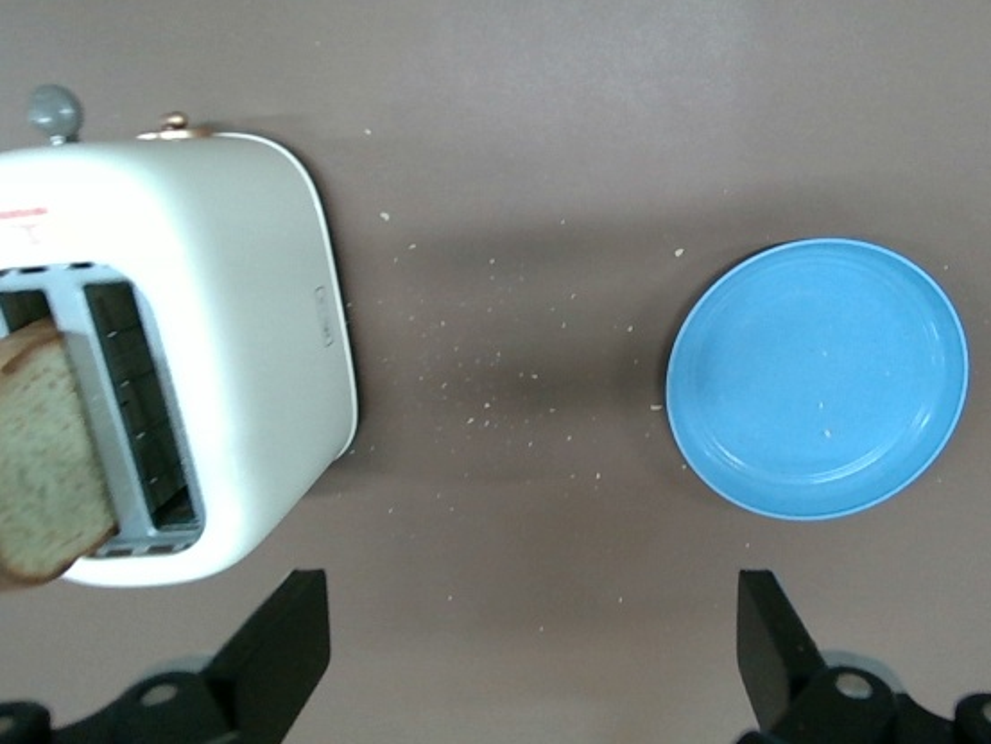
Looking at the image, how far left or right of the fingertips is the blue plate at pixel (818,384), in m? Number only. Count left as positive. -0.174
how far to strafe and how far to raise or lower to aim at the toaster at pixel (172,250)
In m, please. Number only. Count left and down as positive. +0.173, -0.081
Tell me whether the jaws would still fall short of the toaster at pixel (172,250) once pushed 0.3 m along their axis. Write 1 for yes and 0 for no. 0
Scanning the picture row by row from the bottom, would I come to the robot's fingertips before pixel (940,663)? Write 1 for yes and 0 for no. 0
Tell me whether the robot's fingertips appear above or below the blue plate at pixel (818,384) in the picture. below
